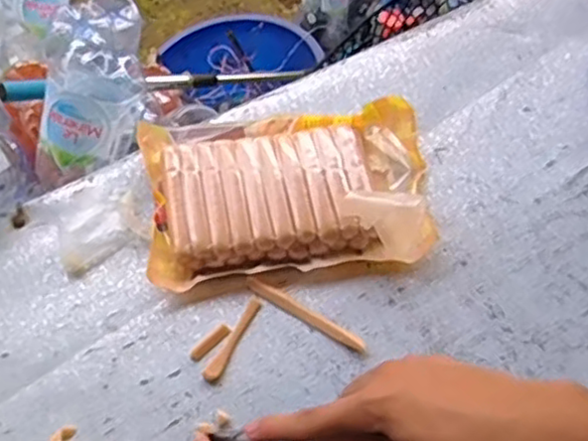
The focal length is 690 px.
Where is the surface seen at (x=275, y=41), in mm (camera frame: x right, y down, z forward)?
(-28, -268, 1025)

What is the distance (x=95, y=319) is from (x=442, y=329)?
0.812 feet

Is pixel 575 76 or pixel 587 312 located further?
pixel 575 76

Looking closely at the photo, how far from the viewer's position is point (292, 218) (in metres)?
0.50

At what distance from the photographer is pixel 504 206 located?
20.99 inches

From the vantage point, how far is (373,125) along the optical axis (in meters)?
0.56

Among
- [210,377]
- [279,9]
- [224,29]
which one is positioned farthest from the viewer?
[279,9]

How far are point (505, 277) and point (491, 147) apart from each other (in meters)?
0.12

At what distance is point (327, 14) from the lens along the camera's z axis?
1012 millimetres

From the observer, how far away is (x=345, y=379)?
0.47 metres

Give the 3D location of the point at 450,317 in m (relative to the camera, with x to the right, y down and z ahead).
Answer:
(0.111, 0.069, 0.488)

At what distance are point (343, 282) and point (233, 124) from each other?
15.7 cm

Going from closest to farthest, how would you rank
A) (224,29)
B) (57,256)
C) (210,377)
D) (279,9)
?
(210,377) → (57,256) → (224,29) → (279,9)

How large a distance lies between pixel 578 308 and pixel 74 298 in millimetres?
363

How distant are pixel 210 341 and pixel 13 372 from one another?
139mm

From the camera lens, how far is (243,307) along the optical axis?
0.49 metres

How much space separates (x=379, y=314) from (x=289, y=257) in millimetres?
77

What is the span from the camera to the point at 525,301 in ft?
1.62

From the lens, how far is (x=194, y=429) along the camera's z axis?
1.481ft

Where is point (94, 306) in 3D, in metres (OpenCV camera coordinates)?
(-0.145, 0.063, 0.496)

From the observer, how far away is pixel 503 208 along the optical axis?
532 millimetres

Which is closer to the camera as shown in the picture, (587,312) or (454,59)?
(587,312)

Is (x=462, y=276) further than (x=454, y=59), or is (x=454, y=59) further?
(x=454, y=59)
